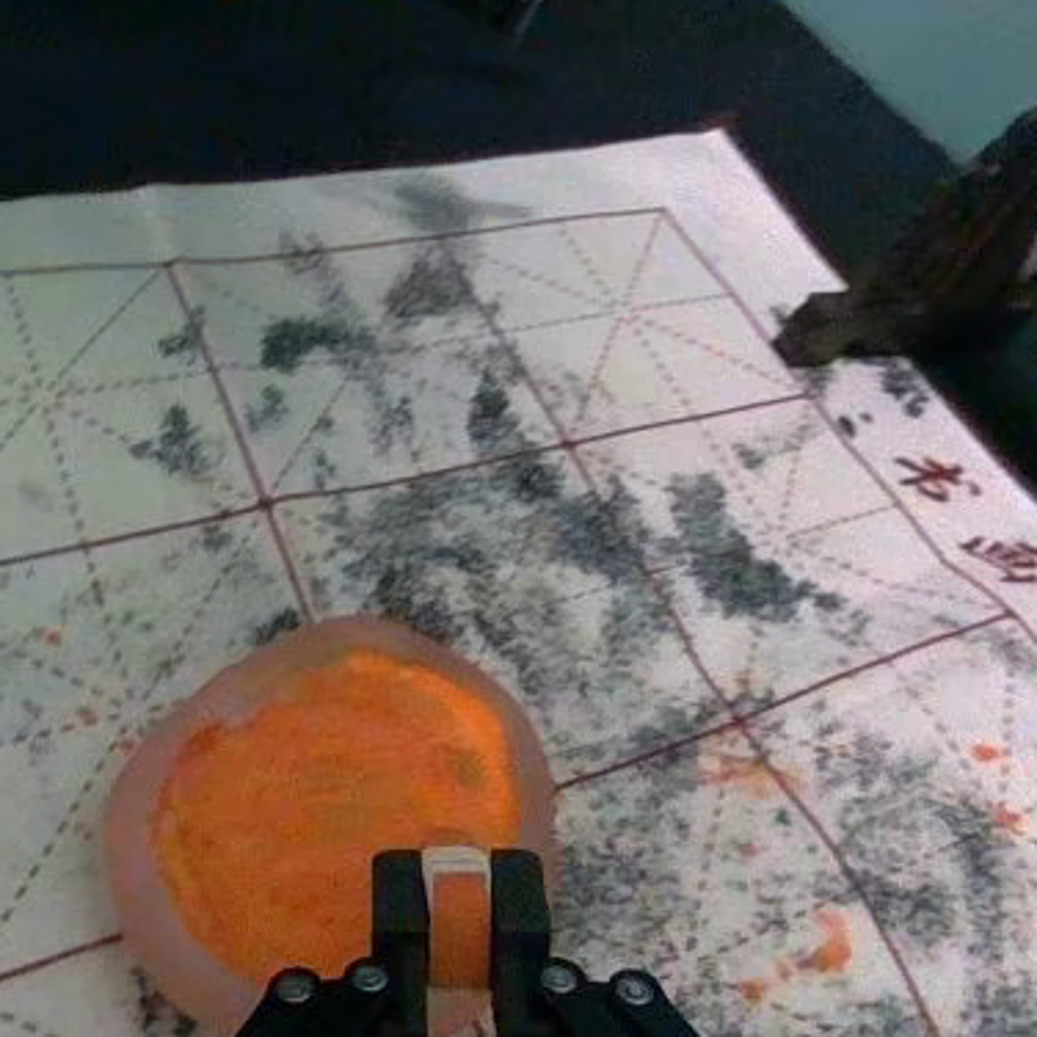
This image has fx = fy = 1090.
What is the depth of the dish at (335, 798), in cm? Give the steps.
Physical size ≈ 10.1 cm
Opposite edges: (113, 904), (521, 710)
Size in pixels = √((521 − 113)² + (904 − 710)²) = 452 px
Distance from the camera = focal length × physical size ÷ size in pixels = 1090 × 10.1 ÷ 452 = 24.4 cm
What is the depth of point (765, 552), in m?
0.33
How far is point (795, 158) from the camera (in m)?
0.46
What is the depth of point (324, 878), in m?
0.23
